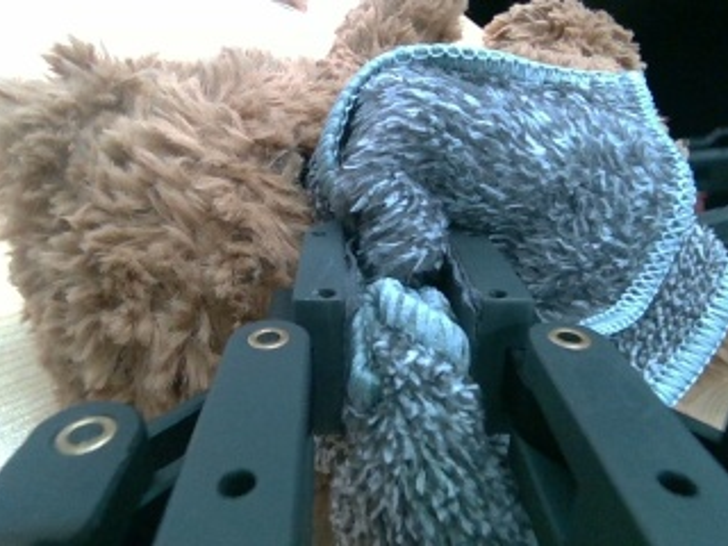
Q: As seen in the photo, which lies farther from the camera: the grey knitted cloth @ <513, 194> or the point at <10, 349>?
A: the point at <10, 349>
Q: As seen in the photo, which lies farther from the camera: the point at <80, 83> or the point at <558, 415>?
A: the point at <80, 83>
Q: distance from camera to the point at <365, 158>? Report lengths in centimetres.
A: 9.8 cm
